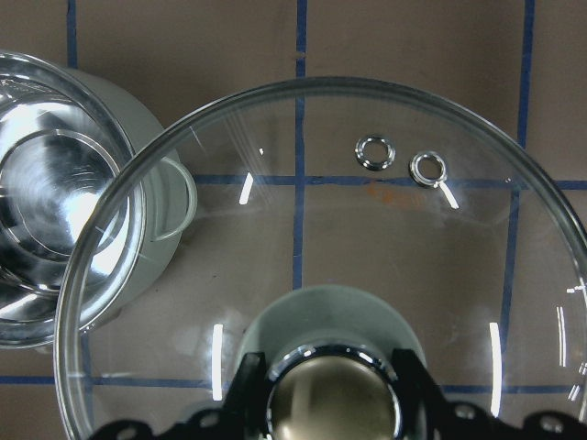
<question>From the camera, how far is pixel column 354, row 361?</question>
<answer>That's 13.0 cm.</answer>
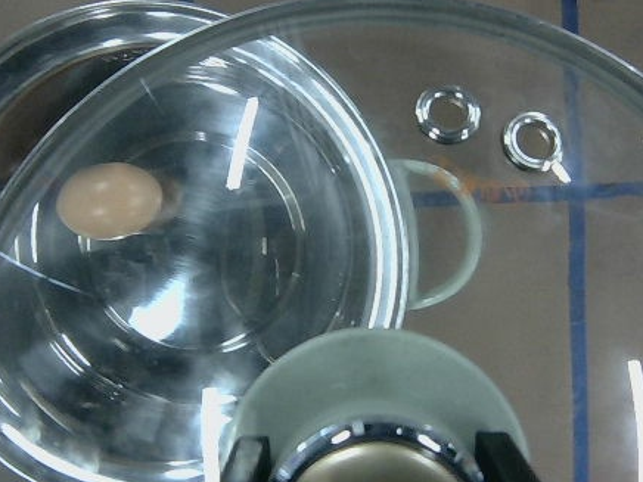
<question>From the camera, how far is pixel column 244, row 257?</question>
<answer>That's 34.3 cm.</answer>
